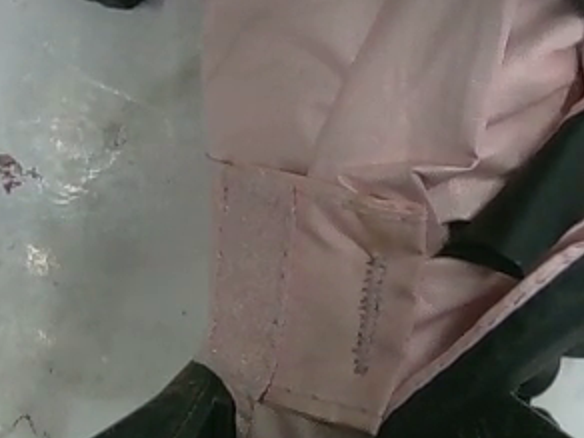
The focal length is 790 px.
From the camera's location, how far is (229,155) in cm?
10.8

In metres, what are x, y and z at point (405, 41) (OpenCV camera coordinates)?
(0.014, -0.021, 0.094)

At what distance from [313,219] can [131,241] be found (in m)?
0.068

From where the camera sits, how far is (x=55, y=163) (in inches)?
6.14

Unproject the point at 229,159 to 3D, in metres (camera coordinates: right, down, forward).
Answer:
(-0.008, -0.008, 0.108)

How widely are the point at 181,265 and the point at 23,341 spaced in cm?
3.6

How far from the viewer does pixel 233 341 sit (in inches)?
4.25

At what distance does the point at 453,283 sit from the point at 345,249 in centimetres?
1.4

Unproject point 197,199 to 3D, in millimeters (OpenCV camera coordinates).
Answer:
(-18, -4, 156)

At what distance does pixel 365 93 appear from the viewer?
9.6 centimetres

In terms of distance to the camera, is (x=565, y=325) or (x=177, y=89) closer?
(x=565, y=325)

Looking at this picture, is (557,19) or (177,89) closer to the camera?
(557,19)

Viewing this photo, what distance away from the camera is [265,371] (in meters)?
0.104

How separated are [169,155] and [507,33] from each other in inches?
3.19

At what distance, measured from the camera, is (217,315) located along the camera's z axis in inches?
4.32

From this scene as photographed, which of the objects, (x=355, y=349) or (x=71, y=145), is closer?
(x=355, y=349)

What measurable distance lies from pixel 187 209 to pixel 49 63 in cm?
3.7

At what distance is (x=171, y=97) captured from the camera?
6.03 inches

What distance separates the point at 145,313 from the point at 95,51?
0.051 metres

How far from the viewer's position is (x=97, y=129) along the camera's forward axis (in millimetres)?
155

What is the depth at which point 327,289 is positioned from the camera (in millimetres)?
99
